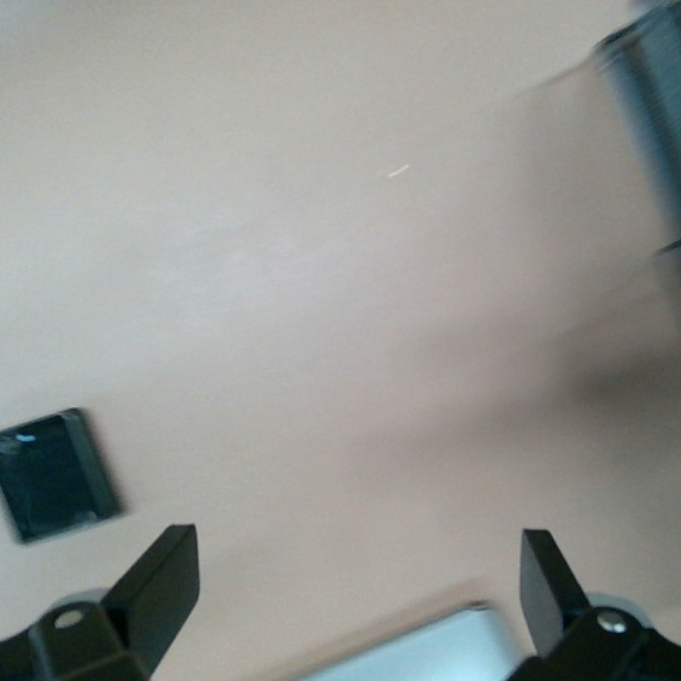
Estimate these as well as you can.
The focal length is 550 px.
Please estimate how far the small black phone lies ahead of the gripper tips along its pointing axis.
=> 0.216 m.
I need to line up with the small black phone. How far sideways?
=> 0.233 m left.
